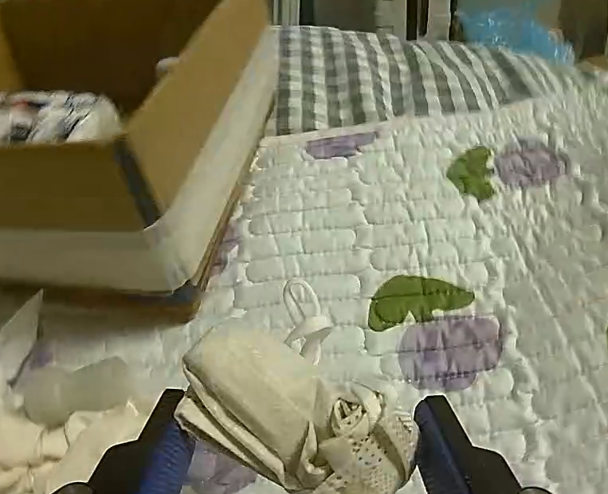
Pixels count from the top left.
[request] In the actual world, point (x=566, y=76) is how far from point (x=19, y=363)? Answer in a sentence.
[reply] Measured in 3D, the distance from point (x=566, y=76) to point (x=19, y=363) is 45.3 cm.
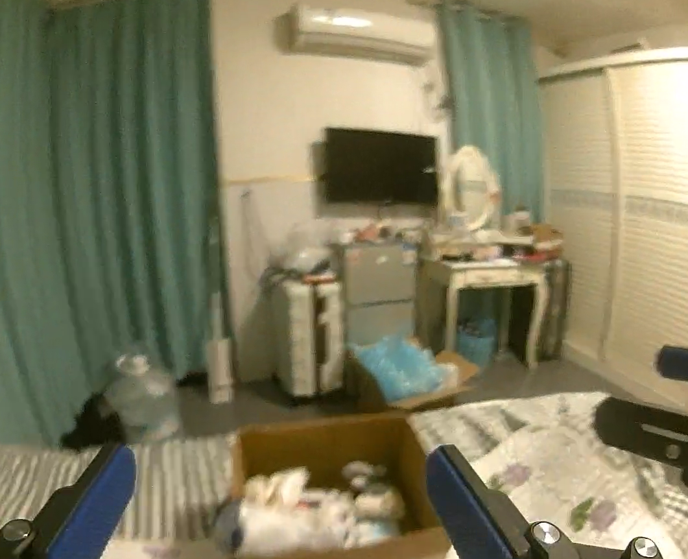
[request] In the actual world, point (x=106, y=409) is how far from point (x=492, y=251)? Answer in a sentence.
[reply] Measured in 3D, the distance from point (x=106, y=409) to point (x=492, y=251) is 226.6 cm.
